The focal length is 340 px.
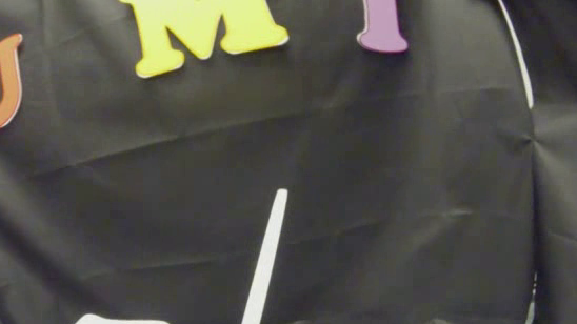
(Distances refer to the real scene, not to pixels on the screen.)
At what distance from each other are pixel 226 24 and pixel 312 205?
0.611m

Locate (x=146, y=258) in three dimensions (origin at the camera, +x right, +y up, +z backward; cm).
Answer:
(-42.9, -32.6, -92.6)

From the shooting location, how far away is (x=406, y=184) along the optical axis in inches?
37.11

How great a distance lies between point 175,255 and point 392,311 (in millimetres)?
747

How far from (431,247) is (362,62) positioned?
661 mm

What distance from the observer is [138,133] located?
857 mm

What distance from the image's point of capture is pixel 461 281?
3.114 feet

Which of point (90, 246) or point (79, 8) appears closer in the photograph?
point (79, 8)

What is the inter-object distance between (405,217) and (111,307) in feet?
3.407

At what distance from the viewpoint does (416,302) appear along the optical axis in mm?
991

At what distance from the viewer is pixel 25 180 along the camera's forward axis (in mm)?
845

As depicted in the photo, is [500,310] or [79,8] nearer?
[79,8]

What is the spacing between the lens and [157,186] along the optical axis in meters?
0.888

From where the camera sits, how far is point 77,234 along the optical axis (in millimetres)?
894

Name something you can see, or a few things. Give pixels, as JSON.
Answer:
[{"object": "thin white strip", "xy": [523, 69]}, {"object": "thin white toilet lid", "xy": [265, 263]}]

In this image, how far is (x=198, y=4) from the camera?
0.798 m

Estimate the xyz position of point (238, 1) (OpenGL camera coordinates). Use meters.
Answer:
(-0.117, 0.500, -0.804)
